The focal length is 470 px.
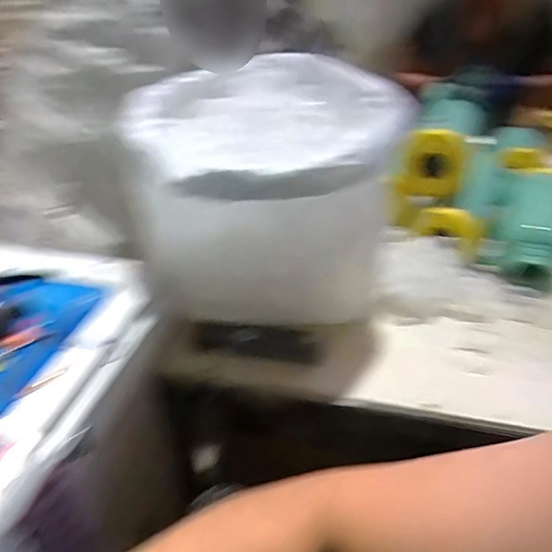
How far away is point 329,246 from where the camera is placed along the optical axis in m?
0.677

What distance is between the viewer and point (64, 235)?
1.014m

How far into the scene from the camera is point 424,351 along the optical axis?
2.595ft

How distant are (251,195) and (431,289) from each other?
47.7 centimetres

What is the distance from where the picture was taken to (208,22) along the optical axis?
90.8 cm

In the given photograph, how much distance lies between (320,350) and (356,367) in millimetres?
68

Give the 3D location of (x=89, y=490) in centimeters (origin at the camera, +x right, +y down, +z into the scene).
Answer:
(-23.3, 26.8, 58.3)

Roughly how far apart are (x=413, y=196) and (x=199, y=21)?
56.2cm

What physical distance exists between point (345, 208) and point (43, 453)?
453 mm

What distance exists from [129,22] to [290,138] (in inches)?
18.63

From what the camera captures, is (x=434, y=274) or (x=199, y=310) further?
(x=434, y=274)

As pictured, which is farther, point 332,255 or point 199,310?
point 199,310

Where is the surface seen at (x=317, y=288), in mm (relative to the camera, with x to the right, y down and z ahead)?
(67, 20, 754)

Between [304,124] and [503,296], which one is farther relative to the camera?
[503,296]

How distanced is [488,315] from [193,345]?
21.80 inches

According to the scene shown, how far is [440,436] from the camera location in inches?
26.56

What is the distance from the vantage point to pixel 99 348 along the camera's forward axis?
0.595 metres

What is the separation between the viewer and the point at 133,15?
905 mm

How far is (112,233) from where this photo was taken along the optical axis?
3.370 ft

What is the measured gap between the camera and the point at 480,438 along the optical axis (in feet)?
2.182

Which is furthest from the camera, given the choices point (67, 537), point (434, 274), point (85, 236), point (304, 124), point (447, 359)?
point (85, 236)

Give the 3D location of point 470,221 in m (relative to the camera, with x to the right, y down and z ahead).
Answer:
(0.443, -0.124, 1.062)

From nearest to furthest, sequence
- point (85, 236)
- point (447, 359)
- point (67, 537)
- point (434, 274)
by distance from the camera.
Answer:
point (67, 537) → point (447, 359) → point (434, 274) → point (85, 236)
